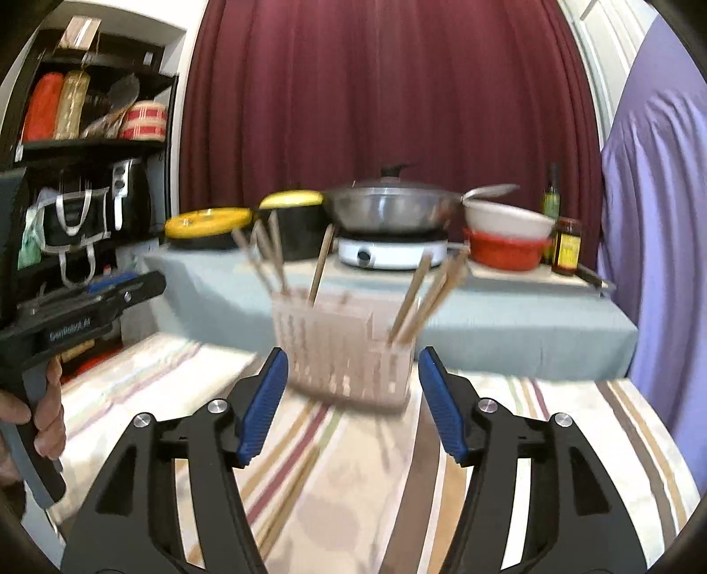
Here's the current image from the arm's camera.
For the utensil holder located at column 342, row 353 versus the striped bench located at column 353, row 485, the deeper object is the utensil holder.
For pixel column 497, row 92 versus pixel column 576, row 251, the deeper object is pixel column 497, row 92.
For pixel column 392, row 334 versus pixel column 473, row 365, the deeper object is pixel column 473, row 365.
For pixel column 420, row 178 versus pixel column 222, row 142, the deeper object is pixel column 222, row 142.
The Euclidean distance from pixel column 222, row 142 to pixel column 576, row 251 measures 136.2 cm.
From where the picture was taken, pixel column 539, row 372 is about 40.5 cm away.
